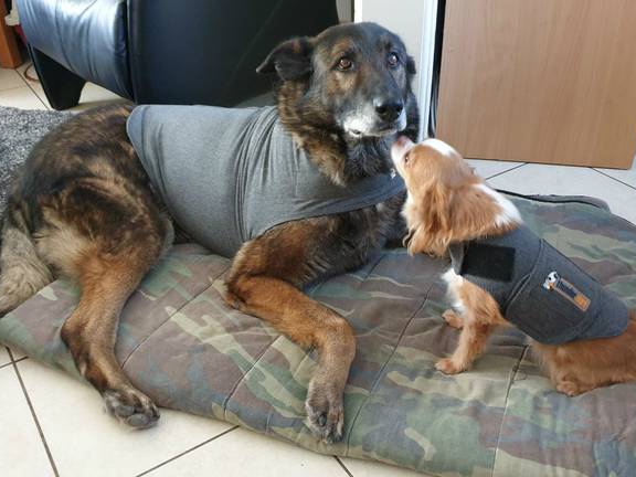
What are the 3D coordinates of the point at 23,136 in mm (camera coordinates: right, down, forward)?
(-1359, -472, 2787)

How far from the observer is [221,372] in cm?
147

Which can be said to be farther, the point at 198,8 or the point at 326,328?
the point at 198,8

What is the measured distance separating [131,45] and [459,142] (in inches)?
55.6

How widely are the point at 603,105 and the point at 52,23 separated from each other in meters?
2.35

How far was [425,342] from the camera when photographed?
156cm

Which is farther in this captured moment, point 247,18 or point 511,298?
point 247,18

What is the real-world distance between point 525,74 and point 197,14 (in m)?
1.36

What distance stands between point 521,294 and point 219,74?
6.03ft

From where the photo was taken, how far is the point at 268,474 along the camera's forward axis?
1329 mm

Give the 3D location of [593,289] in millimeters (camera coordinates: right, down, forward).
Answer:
(610, 114, 1277)

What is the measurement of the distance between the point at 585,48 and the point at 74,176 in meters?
1.95

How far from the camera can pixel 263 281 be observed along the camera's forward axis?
164 centimetres

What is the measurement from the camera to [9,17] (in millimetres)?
3589

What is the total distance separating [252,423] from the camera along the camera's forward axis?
1.39m

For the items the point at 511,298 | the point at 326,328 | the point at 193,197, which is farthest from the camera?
the point at 193,197

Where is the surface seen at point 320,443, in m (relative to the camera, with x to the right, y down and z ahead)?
(0.01, 0.46, 1.33)

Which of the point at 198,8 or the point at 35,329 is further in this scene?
the point at 198,8

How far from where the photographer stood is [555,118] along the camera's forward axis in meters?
2.46

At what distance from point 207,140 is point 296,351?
715mm

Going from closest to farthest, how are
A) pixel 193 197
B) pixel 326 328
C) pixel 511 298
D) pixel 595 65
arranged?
1. pixel 511 298
2. pixel 326 328
3. pixel 193 197
4. pixel 595 65

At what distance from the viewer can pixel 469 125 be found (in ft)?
8.37

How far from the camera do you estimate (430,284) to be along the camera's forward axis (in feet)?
5.82
